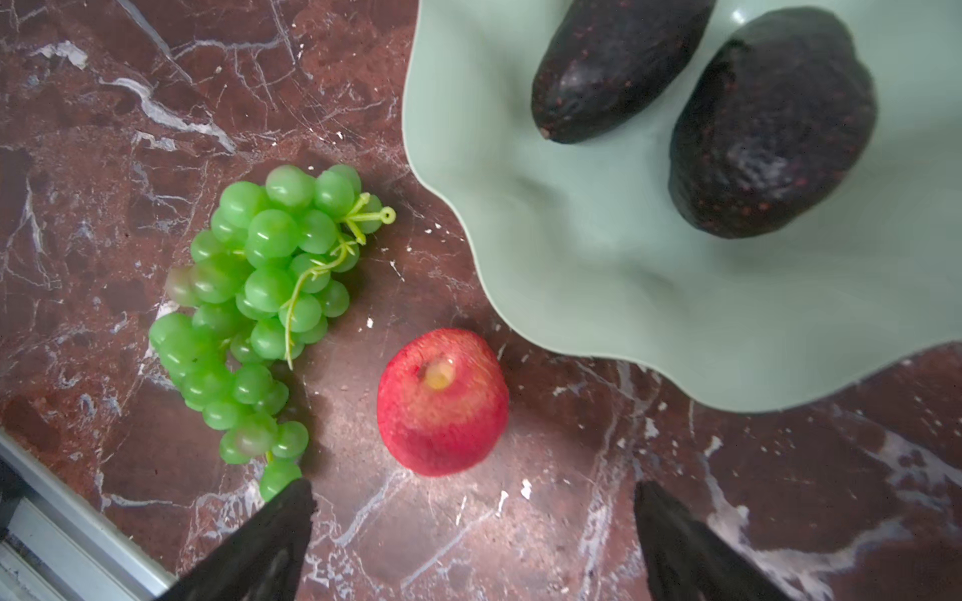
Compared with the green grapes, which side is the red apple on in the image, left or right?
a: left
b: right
b
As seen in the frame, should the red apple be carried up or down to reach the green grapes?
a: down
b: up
b
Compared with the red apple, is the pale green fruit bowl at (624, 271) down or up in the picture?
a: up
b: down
a
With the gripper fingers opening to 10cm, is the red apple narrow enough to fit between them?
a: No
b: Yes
b
